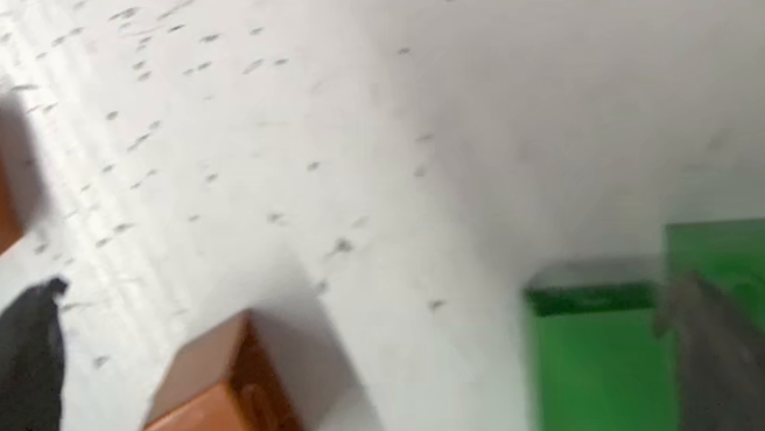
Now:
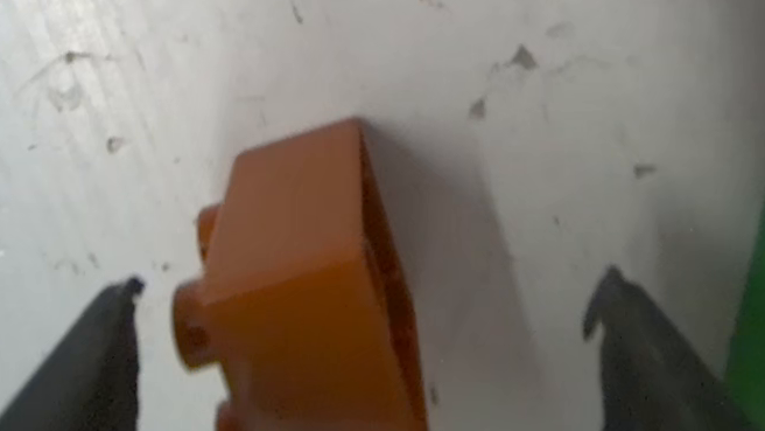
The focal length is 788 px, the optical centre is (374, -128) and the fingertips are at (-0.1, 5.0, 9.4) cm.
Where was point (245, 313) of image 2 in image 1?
out of view
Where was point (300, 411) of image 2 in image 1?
out of view
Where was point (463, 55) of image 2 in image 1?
[306, 252]
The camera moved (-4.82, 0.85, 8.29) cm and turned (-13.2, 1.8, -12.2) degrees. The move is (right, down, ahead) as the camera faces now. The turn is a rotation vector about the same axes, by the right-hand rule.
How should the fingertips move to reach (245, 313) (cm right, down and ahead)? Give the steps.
In image 1: out of view, so can't triangulate
Depth ≈ 8.8 cm
Right of the camera ≈ -1.4 cm
Down from the camera ≈ 4.6 cm
Offset = (right, down, depth) - fingertips = (-1.4, 4.6, 8.8) - (-0.1, 5.0, 9.4) = (-1.3, -0.4, -0.6) cm
Is that point where the fingertips would close? yes
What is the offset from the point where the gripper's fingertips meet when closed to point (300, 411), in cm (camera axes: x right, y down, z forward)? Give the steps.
In image 1: out of view, so can't triangulate
Depth ≈ 9.0 cm
Right of the camera ≈ -0.9 cm
Down from the camera ≈ 5.7 cm
Offset = (right, down, depth) - fingertips = (-0.9, 5.7, 9.0) - (-0.1, 5.0, 9.4) = (-0.8, 0.7, -0.4) cm
Is that point where the fingertips would close? yes
